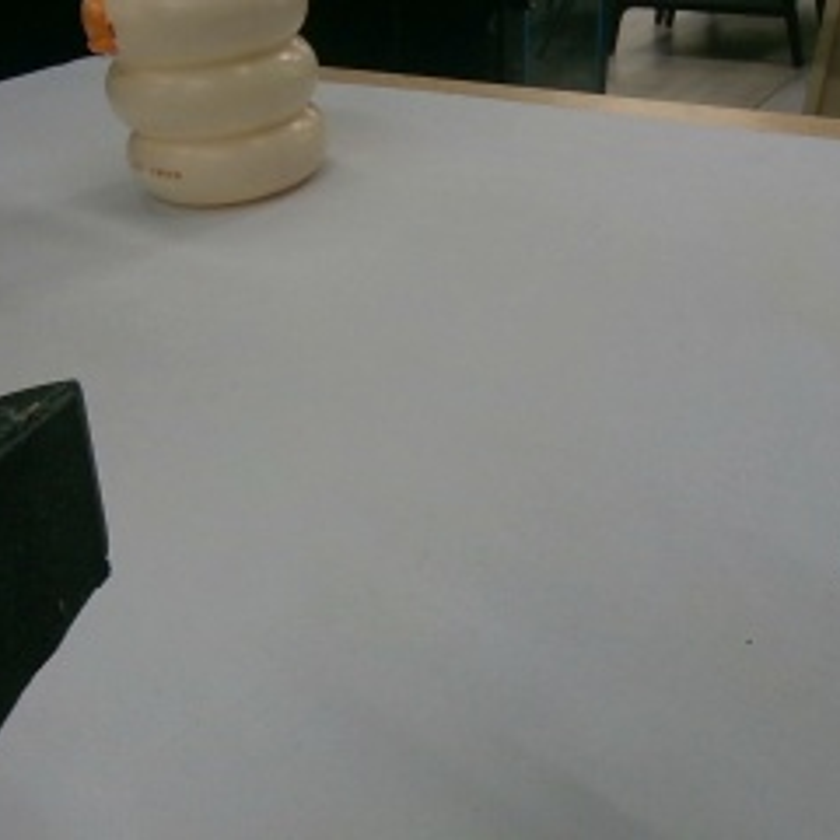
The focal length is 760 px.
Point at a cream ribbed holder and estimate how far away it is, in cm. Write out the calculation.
Location: (208, 85)
Edge pixels: (113, 103), (309, 103)
Size in the image = 309 - 113 = 196 px
True size ≈ 9.1 cm
Depth = focal length * true size / size in the image = 760 * 9.1 / 196 = 35.3 cm
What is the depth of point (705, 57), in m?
3.23
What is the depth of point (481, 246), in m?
0.32
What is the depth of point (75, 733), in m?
0.15
